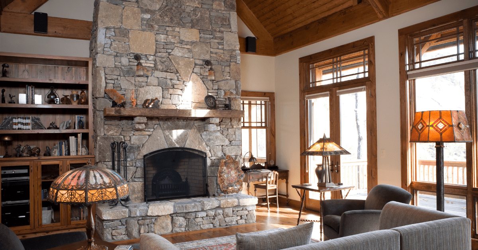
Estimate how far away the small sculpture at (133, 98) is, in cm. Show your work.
Edges: (131, 90), (134, 107)
True size ≈ 25.4 cm
Size in pixels = sqrt((134 - 131)^2 + (107 - 90)^2) = 17 px
Focal length ≈ 360 px
Distance = focal length * true size / size in pixels = 360 * 25.4 / 17 = 537.9 cm
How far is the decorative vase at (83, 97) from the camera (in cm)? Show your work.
Edges: (81, 90), (83, 104)
True size ≈ 23.8 cm
Size in pixels = sqrt((83 - 81)^2 + (104 - 90)^2) = 14 px
Distance = focal length * true size / size in pixels = 360 * 23.8 / 14 = 612.0 cm
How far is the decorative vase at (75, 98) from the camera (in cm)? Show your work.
Edges: (74, 91), (74, 104)
True size ≈ 21.9 cm
Size in pixels = 104 - 91 = 13 px
Distance = focal length * true size / size in pixels = 360 * 21.9 / 13 = 606.5 cm
